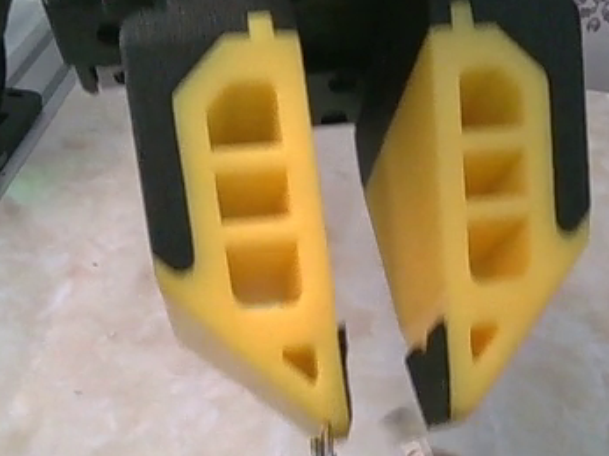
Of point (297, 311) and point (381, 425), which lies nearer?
point (297, 311)

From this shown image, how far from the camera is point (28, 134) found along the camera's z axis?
469mm

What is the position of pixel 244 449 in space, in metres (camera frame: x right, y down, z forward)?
(-0.025, 0.094, 0.290)

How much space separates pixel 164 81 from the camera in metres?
0.101

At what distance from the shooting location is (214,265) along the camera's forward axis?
101mm

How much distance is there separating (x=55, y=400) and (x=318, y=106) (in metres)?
0.207

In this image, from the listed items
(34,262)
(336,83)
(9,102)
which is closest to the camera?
(336,83)

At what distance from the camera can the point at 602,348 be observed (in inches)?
14.45

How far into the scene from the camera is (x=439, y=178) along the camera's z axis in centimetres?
10.6

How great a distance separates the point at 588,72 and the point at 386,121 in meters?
0.654

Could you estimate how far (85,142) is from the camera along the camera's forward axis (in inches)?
18.40

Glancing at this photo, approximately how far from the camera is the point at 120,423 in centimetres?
29.4

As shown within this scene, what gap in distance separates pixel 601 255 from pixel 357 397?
0.212m

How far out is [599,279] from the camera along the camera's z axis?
1.365 ft

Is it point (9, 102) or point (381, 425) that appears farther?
point (9, 102)

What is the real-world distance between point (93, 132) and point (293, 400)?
415 mm

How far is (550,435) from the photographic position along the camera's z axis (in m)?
0.314

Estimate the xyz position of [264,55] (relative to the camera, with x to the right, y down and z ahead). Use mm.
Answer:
(-6, -26, 104)

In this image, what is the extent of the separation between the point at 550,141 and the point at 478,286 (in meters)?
0.026

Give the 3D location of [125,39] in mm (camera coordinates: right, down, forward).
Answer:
(-26, -27, 102)

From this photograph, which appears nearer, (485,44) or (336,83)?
(485,44)

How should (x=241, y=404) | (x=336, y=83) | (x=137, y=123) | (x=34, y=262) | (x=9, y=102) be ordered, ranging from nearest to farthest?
(x=137, y=123)
(x=336, y=83)
(x=241, y=404)
(x=34, y=262)
(x=9, y=102)

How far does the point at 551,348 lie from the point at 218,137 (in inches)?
11.94
